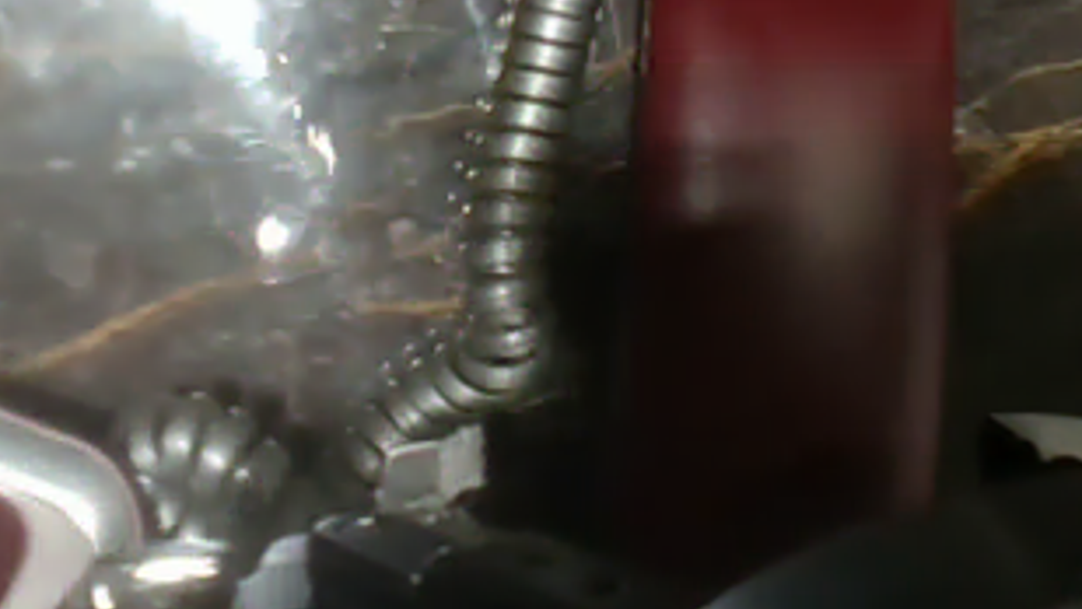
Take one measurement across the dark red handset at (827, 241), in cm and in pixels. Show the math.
True size ~ 4.7 cm
Edge pixels: (639, 229), (946, 249)
Apparent size = sqrt((946 - 639)**2 + (249 - 229)**2) = 308 px
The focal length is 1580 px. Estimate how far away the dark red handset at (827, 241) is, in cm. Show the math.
Distance from the camera = focal length * true size / apparent size = 1580 * 4.7 / 308 = 24.1 cm
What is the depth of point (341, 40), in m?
0.260
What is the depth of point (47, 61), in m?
0.257
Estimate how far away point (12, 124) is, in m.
0.257
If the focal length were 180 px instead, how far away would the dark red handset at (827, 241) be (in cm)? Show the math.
Distance from the camera = focal length * true size / apparent size = 180 * 4.7 / 308 = 2.7 cm
